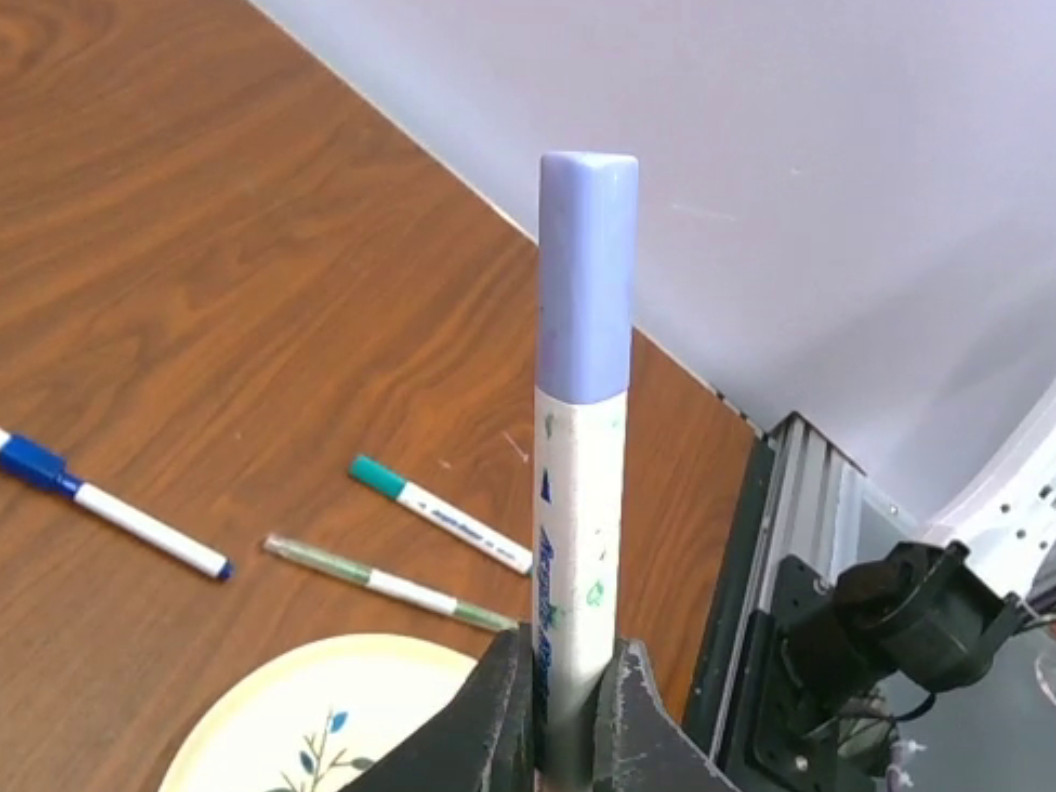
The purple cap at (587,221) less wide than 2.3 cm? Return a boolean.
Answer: true
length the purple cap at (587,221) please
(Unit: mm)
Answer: The overall length of the purple cap at (587,221) works out to 28 mm.
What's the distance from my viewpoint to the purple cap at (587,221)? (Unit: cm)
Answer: Seen from the camera, the purple cap at (587,221) lies at a depth of 9.2 cm.
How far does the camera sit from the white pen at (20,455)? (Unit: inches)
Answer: Measured from the camera, the white pen at (20,455) is 13.8 in away.
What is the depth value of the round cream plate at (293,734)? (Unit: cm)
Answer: From where the picture was taken, the round cream plate at (293,734) is about 36.3 cm away.
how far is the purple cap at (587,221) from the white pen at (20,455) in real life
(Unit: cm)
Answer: The straight-line distance between the white pen at (20,455) and the purple cap at (587,221) is 35.9 cm.
